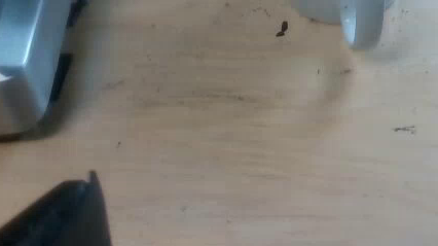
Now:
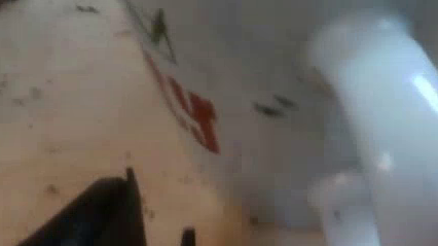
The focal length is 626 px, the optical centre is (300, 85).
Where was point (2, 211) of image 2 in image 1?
[208, 11]
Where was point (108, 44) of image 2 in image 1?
out of view
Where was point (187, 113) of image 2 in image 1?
out of view
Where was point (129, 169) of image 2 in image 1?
[260, 0]
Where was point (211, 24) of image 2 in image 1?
out of view
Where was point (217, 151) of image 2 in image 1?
out of view
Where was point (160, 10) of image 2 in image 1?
out of view
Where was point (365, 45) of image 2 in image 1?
out of view
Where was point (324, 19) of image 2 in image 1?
out of view
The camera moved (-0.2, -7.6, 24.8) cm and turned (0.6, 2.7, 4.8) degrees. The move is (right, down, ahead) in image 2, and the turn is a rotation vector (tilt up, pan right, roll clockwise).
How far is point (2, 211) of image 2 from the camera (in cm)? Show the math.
Same point in image 1: (208, 11)
Lens distortion: small
With the camera's turn undone = (208, 11) rotated by (-0.6, -2.7, -4.8) degrees = (172, 26)
Shift in y = 26 - 211 = -185 px
Pixels from centre = 26 - 85 = -59 px
Depth = (focal length × move down - pixels from centre × move ahead) / shift = (626 × (-7.6) - (-59) × 24.8) / (-185) = (-4757.6 - (-1463.2)) / (-185) = -3294.4 / (-185) = 17.8 cm
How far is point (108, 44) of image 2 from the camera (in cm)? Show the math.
Same point in image 1: out of view, so can't triangulate
Depth ≈ 21.6 cm
